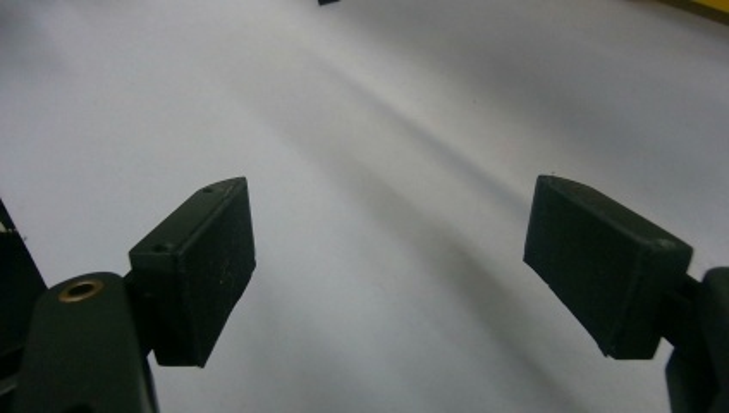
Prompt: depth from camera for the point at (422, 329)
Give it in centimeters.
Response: 12.8 centimeters

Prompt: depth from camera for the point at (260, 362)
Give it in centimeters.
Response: 13.6 centimeters

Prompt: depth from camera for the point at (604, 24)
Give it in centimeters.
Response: 16.3 centimeters

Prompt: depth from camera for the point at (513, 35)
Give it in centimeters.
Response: 17.1 centimeters

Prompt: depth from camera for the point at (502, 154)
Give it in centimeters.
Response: 14.9 centimeters

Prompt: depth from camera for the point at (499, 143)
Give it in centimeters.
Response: 15.1 centimeters

